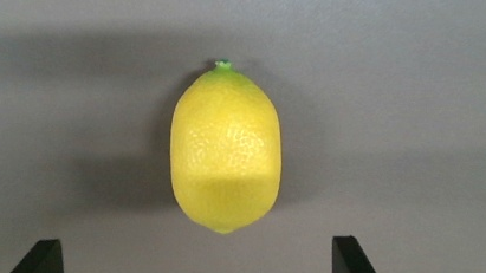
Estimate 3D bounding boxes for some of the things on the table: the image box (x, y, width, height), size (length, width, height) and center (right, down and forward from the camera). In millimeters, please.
- yellow lemon: [170, 60, 111, 173]; [80, 55, 59]; [-9, 3, 251] mm

